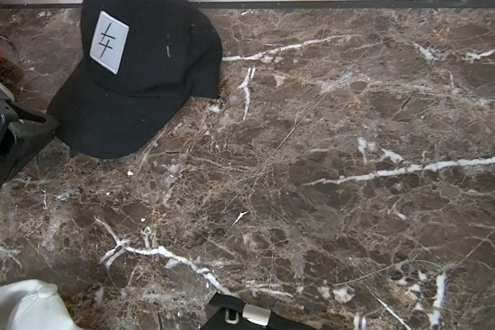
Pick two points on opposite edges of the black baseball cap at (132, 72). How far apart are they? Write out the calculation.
True span: about 14.9 cm
Edge pixels: (82, 56), (209, 97)
Apparent span = sqrt((209 - 82)^2 + (97 - 56)^2) = 133 px
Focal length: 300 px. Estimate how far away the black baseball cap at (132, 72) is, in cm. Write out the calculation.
Depth = focal length * true span / apparent span = 300 * 14.9 / 133 = 33.6 cm
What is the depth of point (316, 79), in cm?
33.4
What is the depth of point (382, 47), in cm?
33.4
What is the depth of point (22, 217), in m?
0.341
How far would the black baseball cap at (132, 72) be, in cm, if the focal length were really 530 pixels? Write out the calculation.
Depth = focal length * true span / apparent span = 530 * 14.9 / 133 = 59.4 cm
